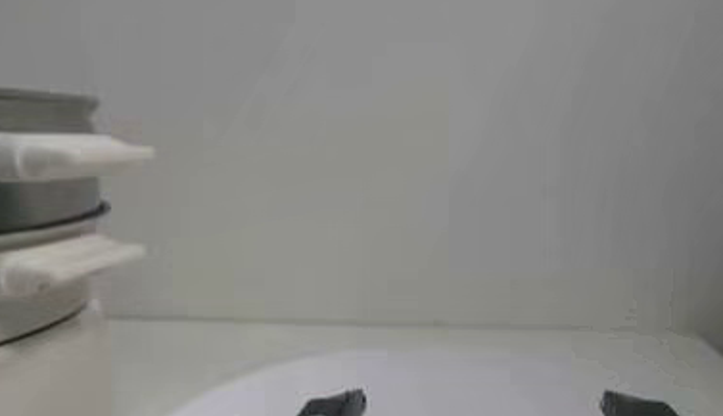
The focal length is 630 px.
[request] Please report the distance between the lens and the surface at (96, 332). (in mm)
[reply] 442mm
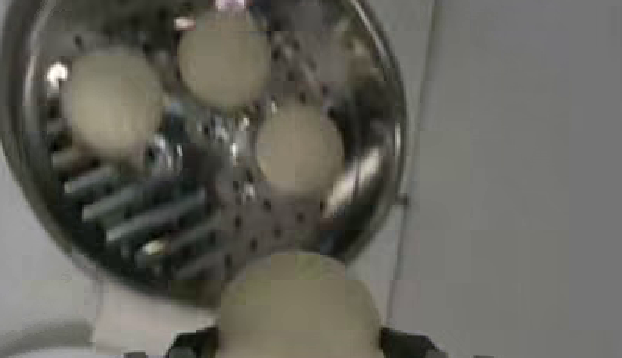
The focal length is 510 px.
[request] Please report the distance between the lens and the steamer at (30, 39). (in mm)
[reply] 340mm
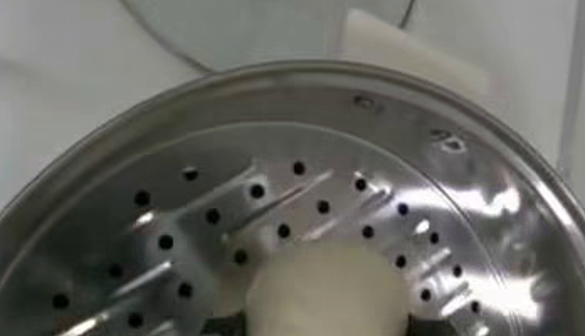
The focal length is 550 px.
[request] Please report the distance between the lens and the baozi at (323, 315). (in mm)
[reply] 228mm
